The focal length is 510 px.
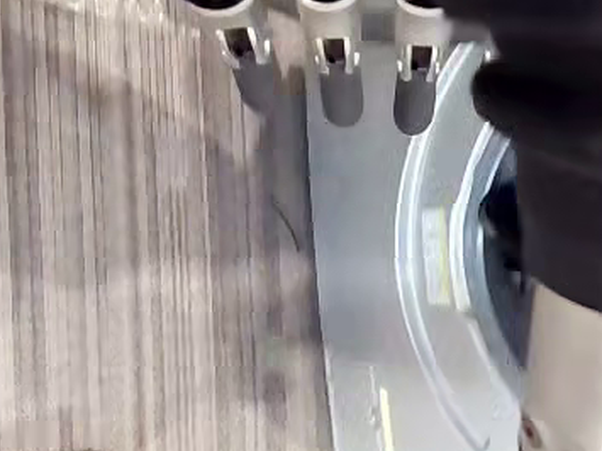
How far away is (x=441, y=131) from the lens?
17.47 inches

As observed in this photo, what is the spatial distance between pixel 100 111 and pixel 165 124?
5.9 cm

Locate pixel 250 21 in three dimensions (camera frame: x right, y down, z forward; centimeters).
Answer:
(-1.1, -4.5, 12.0)

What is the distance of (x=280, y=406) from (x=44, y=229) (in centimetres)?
30.6

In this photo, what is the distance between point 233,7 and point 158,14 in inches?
20.47

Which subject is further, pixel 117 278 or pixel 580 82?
pixel 117 278

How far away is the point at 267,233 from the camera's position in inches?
24.28

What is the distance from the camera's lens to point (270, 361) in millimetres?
606

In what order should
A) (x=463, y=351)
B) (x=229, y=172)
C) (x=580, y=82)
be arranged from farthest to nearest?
(x=229, y=172)
(x=463, y=351)
(x=580, y=82)

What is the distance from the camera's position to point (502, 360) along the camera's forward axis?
15.84 inches

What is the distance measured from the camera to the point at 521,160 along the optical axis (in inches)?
3.07

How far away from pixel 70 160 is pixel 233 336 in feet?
0.78

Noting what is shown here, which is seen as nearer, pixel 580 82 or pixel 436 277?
pixel 580 82

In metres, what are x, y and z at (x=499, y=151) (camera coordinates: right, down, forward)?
(0.164, -0.062, 0.404)

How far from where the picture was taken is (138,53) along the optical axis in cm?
57.2

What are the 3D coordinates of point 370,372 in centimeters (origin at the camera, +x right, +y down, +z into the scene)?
(7.8, 16.4, 56.1)

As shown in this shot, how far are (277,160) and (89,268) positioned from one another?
0.756 feet

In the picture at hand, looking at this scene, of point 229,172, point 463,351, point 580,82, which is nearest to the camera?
point 580,82

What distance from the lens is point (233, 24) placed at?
0.392 feet

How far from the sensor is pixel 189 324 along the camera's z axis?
57.1 centimetres

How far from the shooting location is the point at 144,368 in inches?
21.71

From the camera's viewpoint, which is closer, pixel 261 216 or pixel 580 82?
pixel 580 82

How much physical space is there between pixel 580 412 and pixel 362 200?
1.411ft
